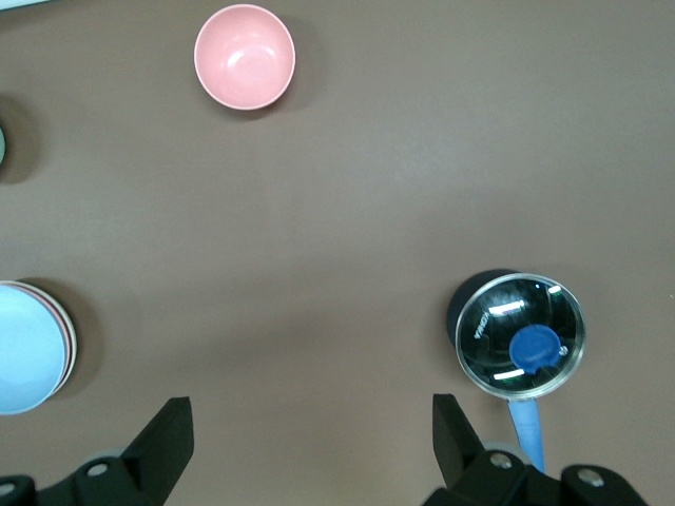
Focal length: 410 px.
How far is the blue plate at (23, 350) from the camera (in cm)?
63.2
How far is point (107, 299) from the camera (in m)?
0.647
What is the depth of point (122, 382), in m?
0.664
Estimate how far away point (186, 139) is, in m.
0.613
